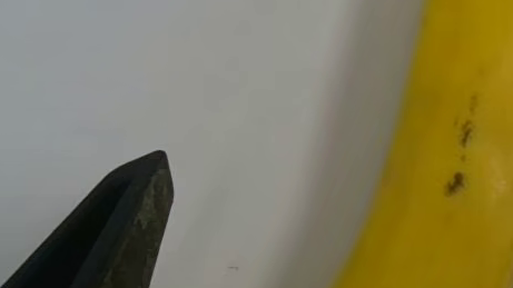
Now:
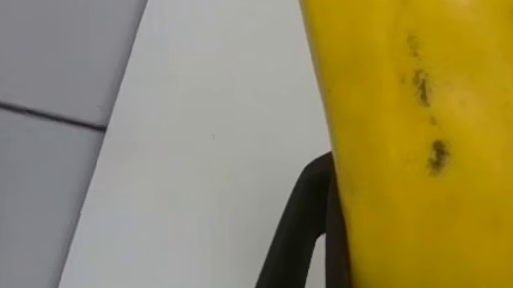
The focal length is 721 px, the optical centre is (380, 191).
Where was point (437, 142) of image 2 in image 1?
moved
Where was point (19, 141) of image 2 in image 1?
out of view
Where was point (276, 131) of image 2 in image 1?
out of view
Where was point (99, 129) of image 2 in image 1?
out of view
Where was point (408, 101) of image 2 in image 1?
moved
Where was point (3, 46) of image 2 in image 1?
out of view
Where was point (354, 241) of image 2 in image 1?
on the gripper
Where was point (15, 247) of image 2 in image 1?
out of view
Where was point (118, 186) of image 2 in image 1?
out of view
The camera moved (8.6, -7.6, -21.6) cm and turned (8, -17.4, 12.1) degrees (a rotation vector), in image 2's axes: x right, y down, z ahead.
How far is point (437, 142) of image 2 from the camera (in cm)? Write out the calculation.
In image 1: it moved, so can't triangulate
Estimated depth ≈ 9.2 cm
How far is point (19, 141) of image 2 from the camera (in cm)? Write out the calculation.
In image 1: out of view, so can't triangulate
Estimated depth ≈ 38.5 cm
